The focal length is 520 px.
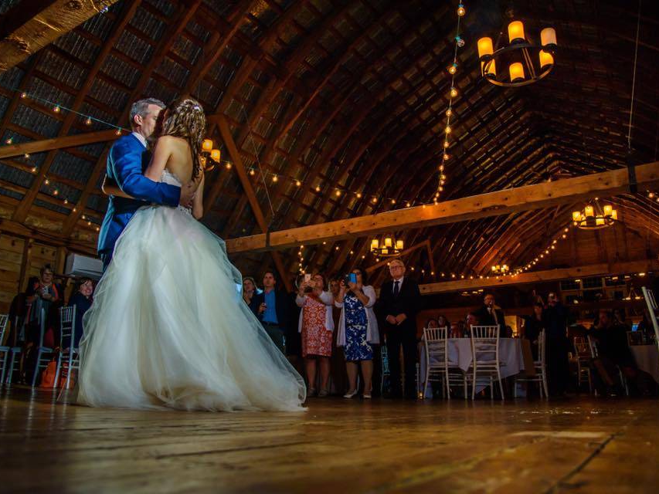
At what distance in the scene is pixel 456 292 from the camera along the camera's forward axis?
56.7 feet

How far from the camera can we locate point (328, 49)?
9532 millimetres

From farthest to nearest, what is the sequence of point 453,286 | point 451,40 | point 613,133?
1. point 453,286
2. point 613,133
3. point 451,40

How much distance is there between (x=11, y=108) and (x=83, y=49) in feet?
4.22

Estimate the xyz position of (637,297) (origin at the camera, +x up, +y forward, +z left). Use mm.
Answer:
(-1528, 15480, -9305)

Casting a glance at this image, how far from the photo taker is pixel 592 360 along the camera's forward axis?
23.6ft

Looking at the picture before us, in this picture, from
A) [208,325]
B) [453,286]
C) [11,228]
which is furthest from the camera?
[453,286]

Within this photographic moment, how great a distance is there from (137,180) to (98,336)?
65 cm

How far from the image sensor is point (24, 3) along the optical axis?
367 cm

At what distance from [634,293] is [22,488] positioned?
1823cm

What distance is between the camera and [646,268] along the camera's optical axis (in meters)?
14.6

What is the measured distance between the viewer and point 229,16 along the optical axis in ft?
26.4

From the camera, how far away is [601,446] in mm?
758

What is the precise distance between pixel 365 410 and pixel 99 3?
311cm

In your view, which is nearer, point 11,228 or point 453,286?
point 11,228

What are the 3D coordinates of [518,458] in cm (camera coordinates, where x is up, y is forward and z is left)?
(-26, 63, -23)

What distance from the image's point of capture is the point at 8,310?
8104 mm

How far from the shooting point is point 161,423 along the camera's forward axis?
3.82ft

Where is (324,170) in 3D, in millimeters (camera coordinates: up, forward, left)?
(1707, 11572, 121)

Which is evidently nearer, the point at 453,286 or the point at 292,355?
the point at 292,355

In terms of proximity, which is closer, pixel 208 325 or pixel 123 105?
pixel 208 325

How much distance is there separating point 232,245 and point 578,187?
5.96 m

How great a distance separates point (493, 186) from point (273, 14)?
374 inches
